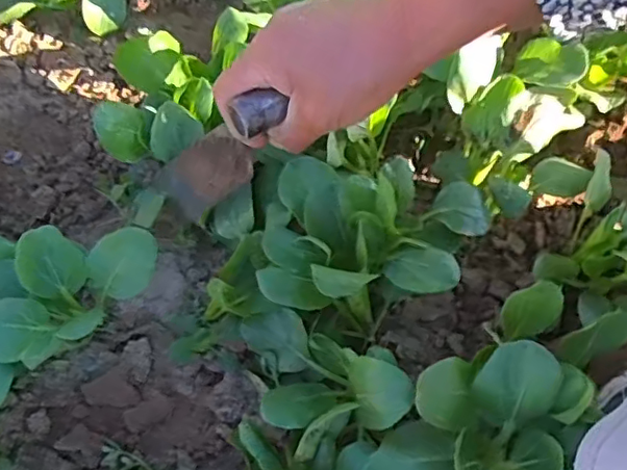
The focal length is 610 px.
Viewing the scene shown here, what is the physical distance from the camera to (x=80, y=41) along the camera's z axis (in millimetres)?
638

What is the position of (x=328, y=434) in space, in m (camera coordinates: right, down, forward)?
(0.011, 0.144, 0.442)

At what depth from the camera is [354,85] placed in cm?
33.4

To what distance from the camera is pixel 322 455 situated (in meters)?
0.443

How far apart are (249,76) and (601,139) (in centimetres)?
40.6

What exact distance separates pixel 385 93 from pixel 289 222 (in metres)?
0.171

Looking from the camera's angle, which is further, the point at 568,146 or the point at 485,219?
the point at 568,146

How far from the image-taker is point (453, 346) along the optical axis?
20.84 inches

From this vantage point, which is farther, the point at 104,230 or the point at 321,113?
the point at 104,230

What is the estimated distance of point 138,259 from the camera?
0.470m

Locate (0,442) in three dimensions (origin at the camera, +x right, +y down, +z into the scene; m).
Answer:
(-0.250, 0.166, 0.490)

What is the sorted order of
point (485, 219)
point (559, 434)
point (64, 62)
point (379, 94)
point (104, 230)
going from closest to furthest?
point (379, 94)
point (559, 434)
point (485, 219)
point (104, 230)
point (64, 62)

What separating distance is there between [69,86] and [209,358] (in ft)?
1.034

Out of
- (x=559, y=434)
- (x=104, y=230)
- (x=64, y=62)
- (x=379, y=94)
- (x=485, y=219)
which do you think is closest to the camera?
(x=379, y=94)

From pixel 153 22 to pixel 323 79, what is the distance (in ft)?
1.291

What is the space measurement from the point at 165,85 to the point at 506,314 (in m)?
0.326

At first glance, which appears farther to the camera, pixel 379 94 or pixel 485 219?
pixel 485 219

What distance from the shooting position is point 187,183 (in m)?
0.525

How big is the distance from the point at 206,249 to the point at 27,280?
0.152 metres

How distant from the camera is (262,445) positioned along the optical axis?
437 mm

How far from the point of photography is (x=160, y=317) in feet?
1.742

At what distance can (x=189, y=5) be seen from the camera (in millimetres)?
659

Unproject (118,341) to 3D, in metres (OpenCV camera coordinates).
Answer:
(-0.166, 0.091, 0.521)
